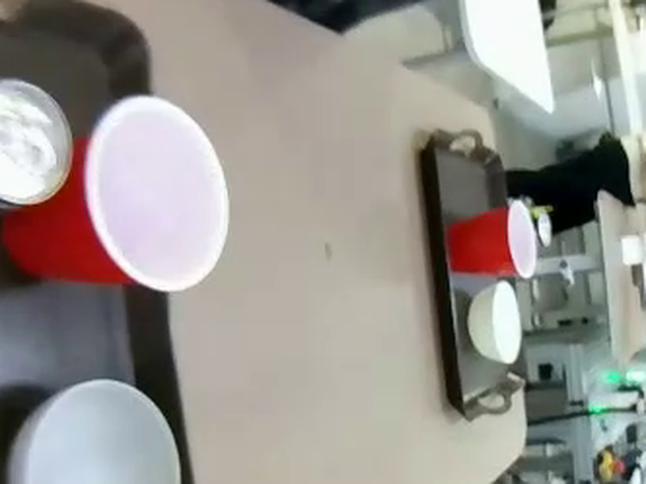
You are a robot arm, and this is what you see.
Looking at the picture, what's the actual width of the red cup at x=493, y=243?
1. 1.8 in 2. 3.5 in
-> 2
